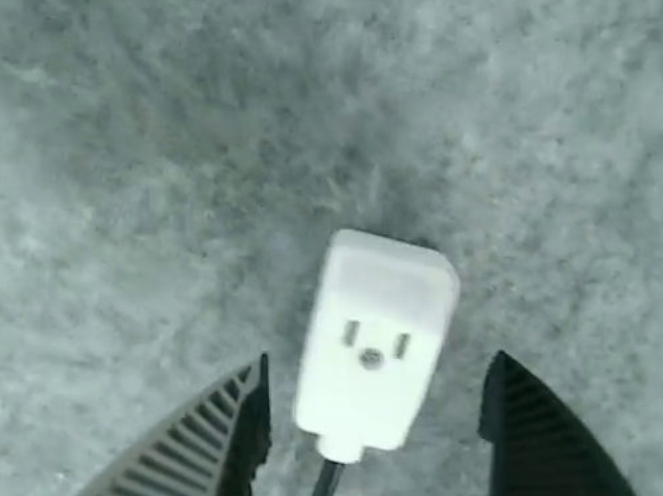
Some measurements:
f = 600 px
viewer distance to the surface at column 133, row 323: 0.152 m
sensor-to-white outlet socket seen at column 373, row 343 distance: 0.139 m
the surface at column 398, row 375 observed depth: 0.142 m
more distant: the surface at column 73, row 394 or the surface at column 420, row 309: the surface at column 73, row 394
